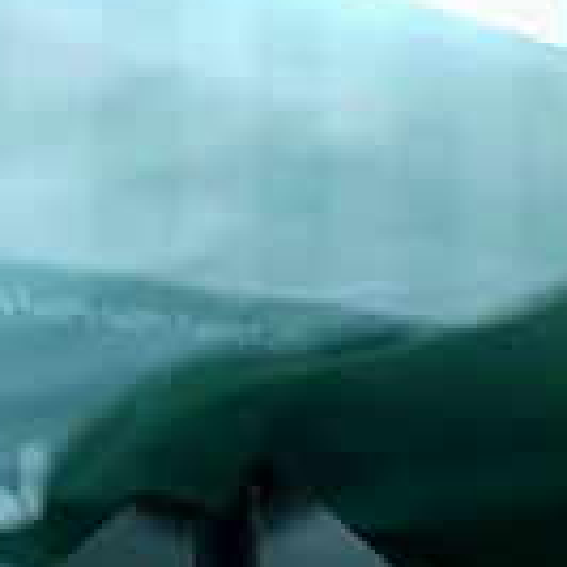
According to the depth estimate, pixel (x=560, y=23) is 60.4cm from the camera.
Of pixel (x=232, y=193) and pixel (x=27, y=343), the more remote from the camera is pixel (x=232, y=193).
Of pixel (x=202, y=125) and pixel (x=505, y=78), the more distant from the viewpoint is pixel (x=505, y=78).
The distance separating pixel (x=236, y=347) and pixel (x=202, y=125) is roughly 10.6cm.
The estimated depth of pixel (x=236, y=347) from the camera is 45.2cm.
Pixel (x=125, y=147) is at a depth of 45.7cm.
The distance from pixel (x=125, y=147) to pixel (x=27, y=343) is 10.3cm.
